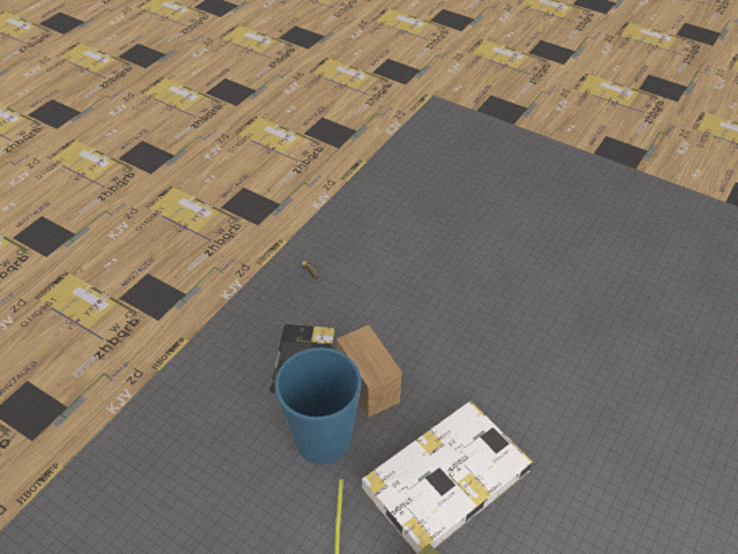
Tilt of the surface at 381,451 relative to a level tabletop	0 deg
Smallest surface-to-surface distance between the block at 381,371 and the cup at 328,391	1.7 cm
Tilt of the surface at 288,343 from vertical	90 deg
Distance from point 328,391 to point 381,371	5.3 cm
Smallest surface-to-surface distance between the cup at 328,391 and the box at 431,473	3.4 cm
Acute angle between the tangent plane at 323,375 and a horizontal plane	83 deg
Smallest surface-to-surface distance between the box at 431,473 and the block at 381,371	4.9 cm
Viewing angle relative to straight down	42 deg
